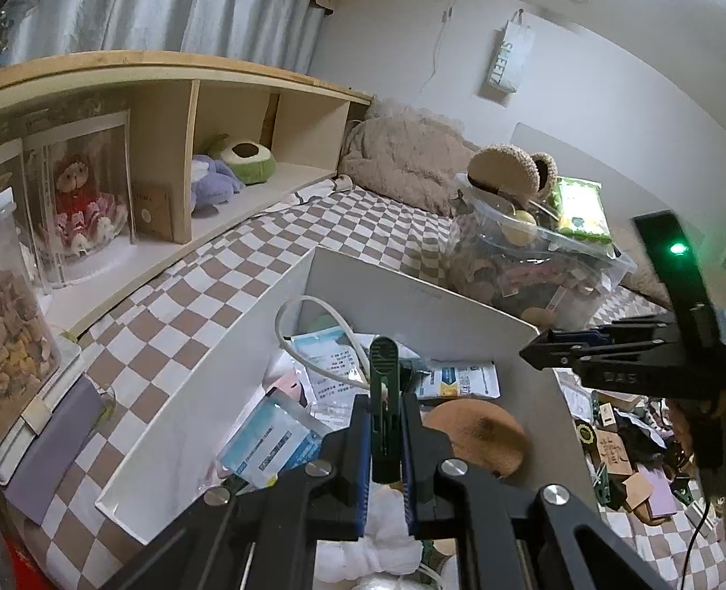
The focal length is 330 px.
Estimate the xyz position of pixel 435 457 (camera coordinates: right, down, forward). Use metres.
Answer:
(0.019, 0.044, 0.079)

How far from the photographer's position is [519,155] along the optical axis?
0.424 meters

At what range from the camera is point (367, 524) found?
0.518 feet

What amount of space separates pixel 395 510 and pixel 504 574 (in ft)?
0.464

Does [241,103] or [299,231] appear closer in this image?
[299,231]

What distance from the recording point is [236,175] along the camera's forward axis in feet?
2.140

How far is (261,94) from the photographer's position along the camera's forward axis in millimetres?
799

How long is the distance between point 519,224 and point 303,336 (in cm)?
35.0

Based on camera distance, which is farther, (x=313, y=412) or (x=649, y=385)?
(x=313, y=412)

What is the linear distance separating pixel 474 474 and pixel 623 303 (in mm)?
1032

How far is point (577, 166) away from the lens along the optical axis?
1.013 meters

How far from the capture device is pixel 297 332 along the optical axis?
36.5cm

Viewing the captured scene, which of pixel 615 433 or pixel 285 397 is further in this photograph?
pixel 615 433

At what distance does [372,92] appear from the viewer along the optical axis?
111.4cm

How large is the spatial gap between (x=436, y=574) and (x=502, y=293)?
1.558 ft

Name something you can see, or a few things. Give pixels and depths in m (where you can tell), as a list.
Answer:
- checkered bedcover (258, 275): 0.449 m
- wooden shelf (172, 69)
- round cork-brown disc (474, 438): 0.242 m
- white open container (413, 291): 0.328 m
- clear plastic bin (541, 281)

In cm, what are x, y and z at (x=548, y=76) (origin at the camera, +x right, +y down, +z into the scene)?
(67.8, -85.0, 89.7)

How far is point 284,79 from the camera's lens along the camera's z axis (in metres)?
0.503
